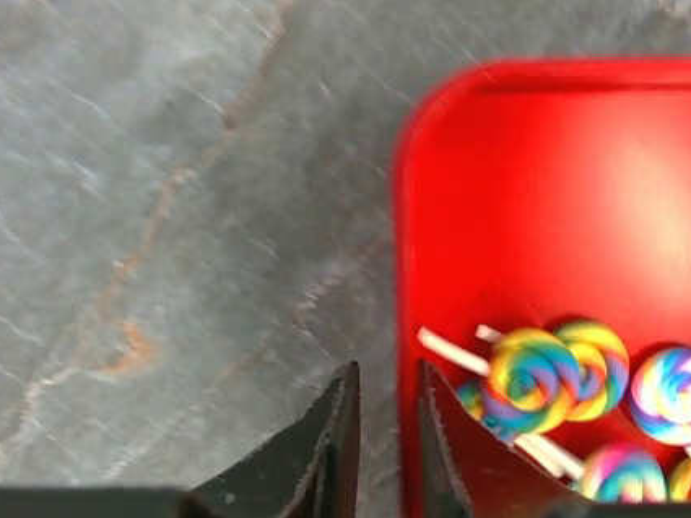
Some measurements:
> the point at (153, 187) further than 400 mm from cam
No.
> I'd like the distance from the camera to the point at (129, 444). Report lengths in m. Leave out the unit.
0.186
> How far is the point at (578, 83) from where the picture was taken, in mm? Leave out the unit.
160
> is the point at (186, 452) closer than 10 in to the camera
Yes.
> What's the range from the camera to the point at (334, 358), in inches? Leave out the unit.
7.0
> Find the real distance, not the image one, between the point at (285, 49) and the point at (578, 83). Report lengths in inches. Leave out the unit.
2.9
